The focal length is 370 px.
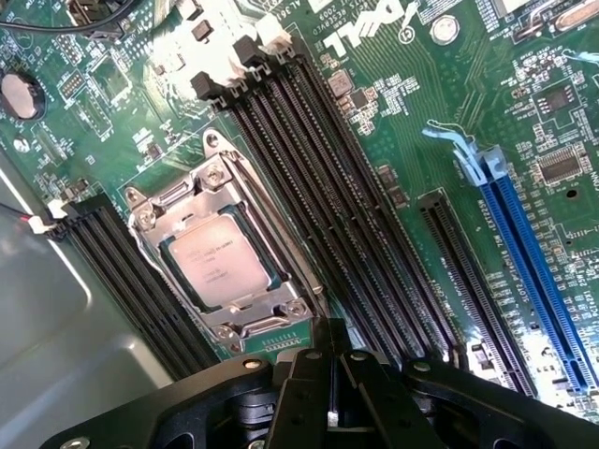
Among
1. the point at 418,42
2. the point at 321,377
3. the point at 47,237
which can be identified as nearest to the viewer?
the point at 321,377

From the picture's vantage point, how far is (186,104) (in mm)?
153

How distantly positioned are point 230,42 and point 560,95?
112 millimetres

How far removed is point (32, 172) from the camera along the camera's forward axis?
19.9 cm

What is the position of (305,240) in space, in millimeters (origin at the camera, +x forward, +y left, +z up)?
(155, -3, -5)

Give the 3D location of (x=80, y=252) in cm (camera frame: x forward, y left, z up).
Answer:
(20.4, 12.2, -1.3)

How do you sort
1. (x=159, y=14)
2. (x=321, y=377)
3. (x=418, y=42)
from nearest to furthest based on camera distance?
(x=321, y=377)
(x=418, y=42)
(x=159, y=14)

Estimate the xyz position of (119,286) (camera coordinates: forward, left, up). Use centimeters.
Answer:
(20.5, 10.0, -3.2)

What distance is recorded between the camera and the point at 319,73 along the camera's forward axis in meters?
0.130

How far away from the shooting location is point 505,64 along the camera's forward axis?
0.369 feet

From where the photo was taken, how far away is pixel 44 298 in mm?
192

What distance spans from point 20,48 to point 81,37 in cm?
3.9

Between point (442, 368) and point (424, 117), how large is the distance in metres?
0.081

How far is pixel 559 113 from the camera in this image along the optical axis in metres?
0.113

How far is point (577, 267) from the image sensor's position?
129 mm

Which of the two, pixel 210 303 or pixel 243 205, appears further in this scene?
pixel 210 303

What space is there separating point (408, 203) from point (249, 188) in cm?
6.4

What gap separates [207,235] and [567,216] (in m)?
0.139

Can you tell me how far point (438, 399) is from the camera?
0.314 ft

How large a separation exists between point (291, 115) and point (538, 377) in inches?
5.70

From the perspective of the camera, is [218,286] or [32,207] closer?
[218,286]

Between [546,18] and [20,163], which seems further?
[20,163]

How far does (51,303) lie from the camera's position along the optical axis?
0.636 ft
